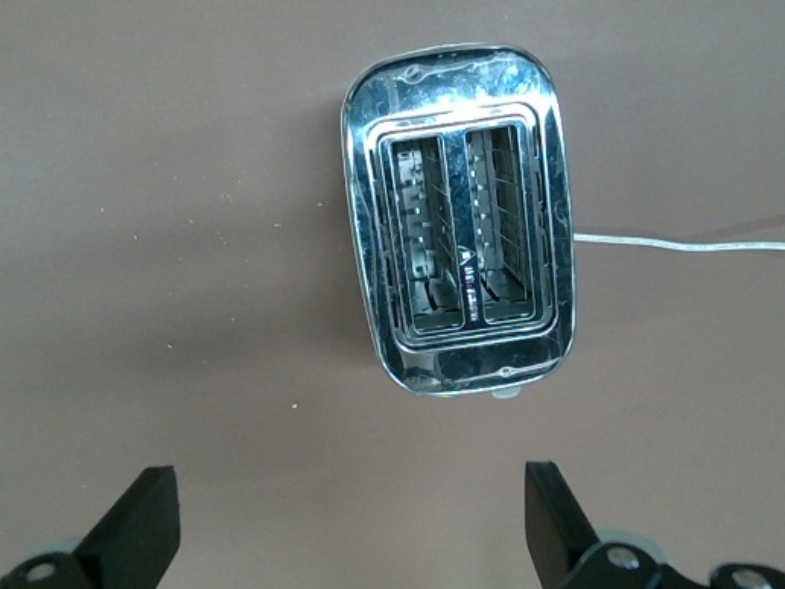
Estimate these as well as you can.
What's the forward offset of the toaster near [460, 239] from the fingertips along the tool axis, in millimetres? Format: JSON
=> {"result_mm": 265}
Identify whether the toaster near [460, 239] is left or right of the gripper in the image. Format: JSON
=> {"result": "right"}
